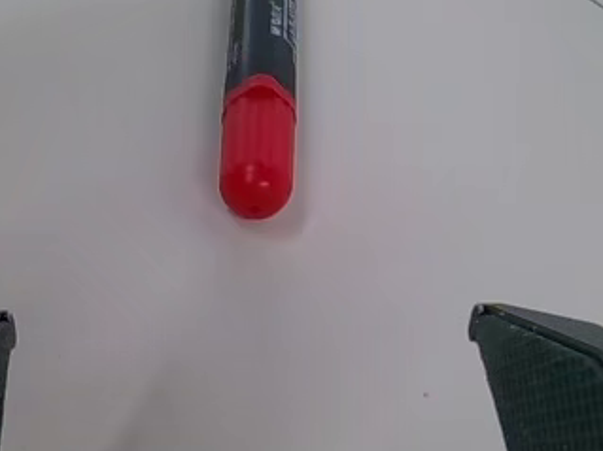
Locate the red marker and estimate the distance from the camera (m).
(x=261, y=59), 0.19 m
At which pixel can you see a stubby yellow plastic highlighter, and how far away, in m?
Not visible.
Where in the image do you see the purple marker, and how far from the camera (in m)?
No purple marker in this image.
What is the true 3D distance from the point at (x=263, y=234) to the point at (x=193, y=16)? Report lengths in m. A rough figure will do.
0.08
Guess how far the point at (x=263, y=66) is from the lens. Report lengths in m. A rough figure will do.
0.19
